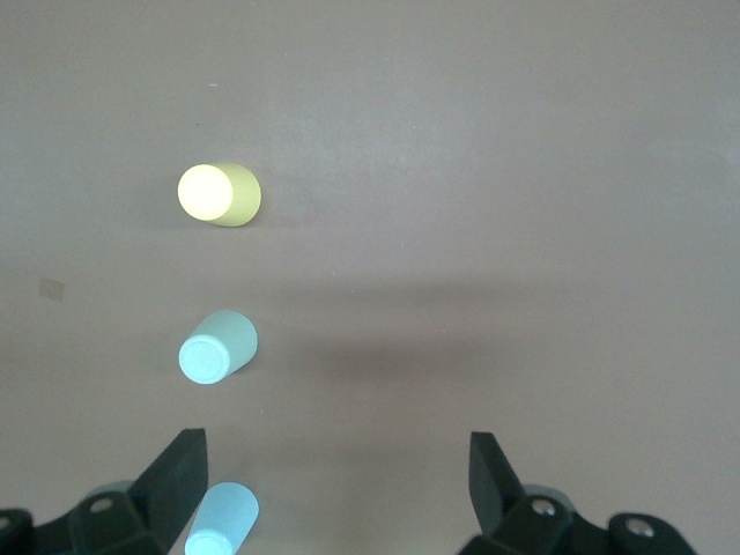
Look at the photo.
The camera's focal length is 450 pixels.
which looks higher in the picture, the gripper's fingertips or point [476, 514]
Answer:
The gripper's fingertips
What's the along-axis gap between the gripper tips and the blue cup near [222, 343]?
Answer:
31.7 centimetres
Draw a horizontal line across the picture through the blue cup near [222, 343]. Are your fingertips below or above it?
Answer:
Below
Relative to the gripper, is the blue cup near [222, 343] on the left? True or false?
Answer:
True
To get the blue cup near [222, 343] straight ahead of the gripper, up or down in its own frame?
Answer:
Down
